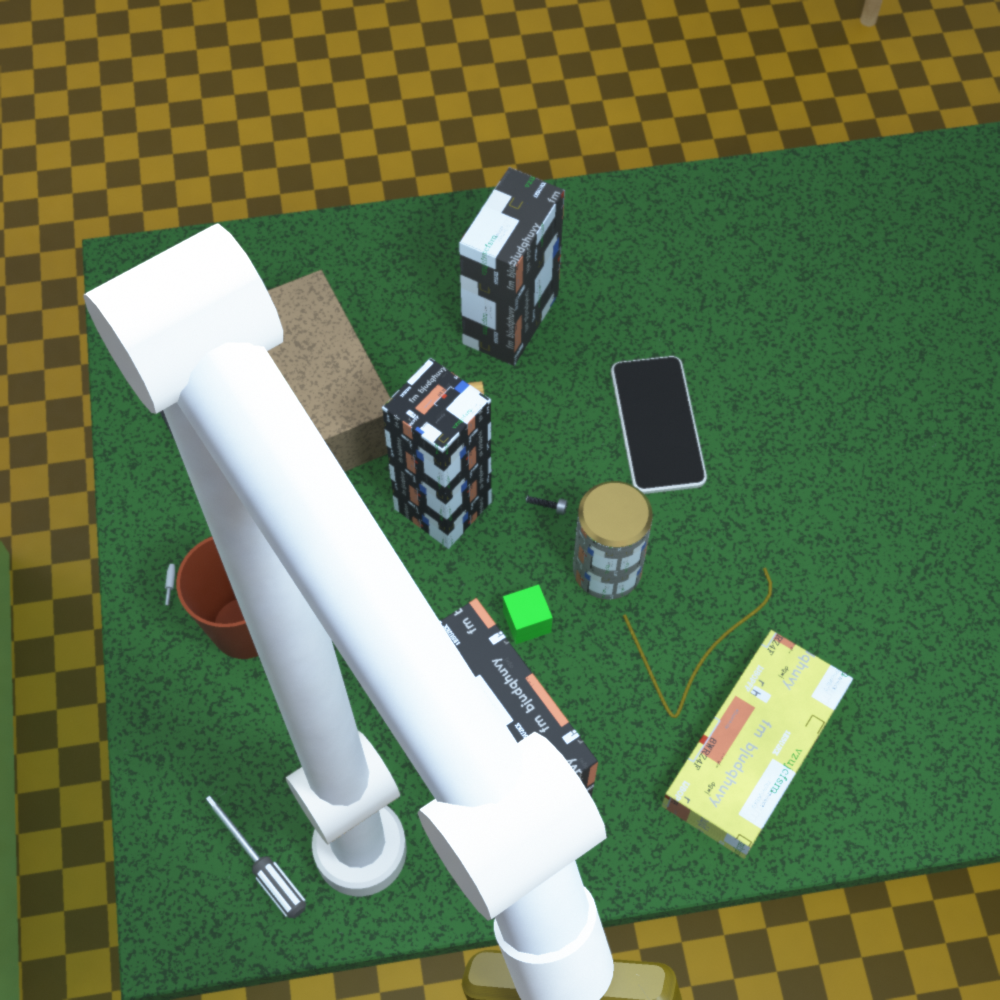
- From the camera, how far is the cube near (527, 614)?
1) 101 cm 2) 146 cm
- 2
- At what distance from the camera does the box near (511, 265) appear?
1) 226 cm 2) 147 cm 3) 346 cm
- 2
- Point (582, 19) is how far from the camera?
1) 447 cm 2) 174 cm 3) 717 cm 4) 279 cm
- 4
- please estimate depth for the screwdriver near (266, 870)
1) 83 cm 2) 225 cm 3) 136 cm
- 3
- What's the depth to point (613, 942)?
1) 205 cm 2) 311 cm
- 1
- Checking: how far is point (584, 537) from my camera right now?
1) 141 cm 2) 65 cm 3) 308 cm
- 1
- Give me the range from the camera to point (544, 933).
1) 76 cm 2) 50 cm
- 1
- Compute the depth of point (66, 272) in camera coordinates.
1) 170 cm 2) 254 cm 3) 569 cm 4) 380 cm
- 2
